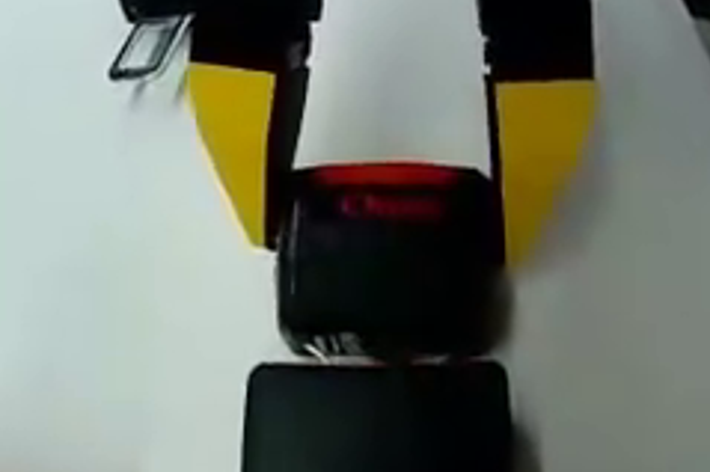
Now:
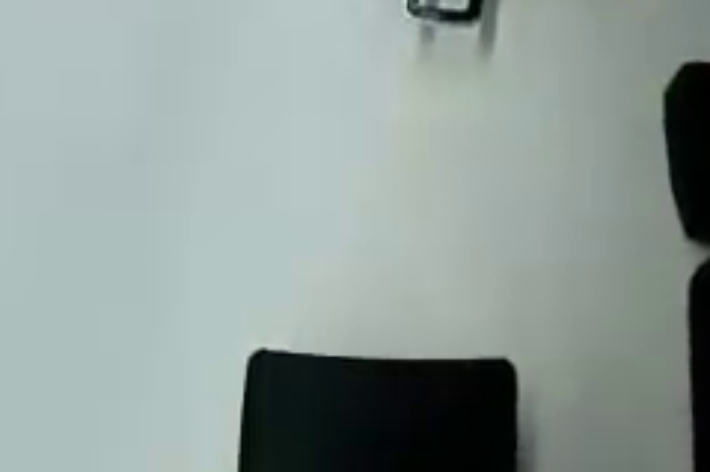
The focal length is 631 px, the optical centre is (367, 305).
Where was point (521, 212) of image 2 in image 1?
[145, 332]
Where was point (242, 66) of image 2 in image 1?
out of view
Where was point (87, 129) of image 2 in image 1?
out of view
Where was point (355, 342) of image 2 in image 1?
[0, 451]
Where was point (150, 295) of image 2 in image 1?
out of view
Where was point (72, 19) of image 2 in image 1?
out of view
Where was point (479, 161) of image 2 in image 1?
[120, 285]
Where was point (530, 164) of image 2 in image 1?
[163, 285]
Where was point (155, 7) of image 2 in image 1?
out of view
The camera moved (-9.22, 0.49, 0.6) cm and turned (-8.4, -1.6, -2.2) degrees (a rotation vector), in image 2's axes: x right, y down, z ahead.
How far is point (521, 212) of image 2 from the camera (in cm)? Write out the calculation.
In image 1: (145, 332)
Lens distortion: too large to triangulate
Estimated depth ≈ 15.3 cm
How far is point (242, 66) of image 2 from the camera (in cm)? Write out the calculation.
In image 1: out of view, so can't triangulate
Estimated depth ≈ 17.3 cm
